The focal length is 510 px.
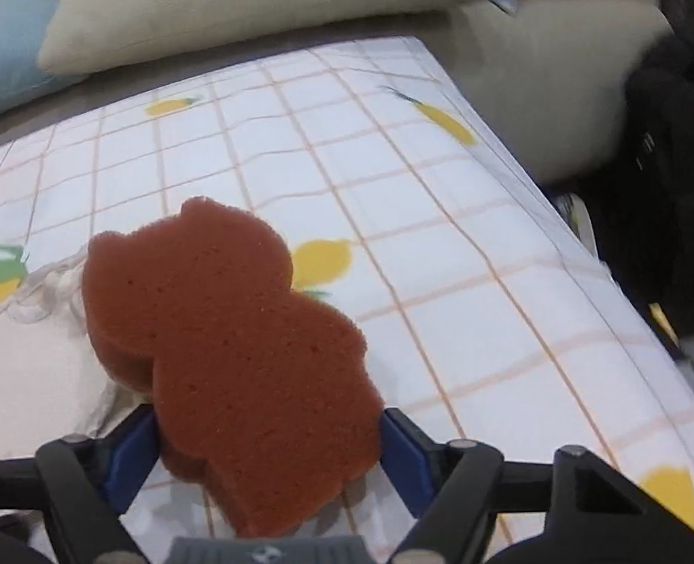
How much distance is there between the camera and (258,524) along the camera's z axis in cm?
10.4

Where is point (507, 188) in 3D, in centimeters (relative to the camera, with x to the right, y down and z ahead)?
(9.5, -5.5, 28.6)

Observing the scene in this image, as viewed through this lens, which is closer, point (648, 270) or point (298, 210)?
point (298, 210)

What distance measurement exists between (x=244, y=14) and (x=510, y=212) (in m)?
0.310

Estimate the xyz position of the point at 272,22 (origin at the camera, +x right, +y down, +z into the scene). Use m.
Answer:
(-0.063, -0.243, 0.427)

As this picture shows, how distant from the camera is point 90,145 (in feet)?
1.138

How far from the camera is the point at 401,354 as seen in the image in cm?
20.5

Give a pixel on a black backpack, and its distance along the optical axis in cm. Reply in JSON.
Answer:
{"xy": [687, 193], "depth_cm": 51.5}

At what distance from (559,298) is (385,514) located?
4.89 inches

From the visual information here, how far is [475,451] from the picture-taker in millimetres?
95

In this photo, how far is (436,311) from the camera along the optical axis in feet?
0.717

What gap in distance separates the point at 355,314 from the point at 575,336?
97mm

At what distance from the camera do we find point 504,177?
1.009ft

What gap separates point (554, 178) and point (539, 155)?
0.066m

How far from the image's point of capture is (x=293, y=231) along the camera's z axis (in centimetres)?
26.1

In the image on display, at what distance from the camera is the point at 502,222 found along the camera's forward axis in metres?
0.255

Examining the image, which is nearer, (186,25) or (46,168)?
(46,168)

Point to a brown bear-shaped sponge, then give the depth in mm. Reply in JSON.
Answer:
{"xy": [232, 363], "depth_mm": 126}

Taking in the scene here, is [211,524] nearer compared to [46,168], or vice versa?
[211,524]
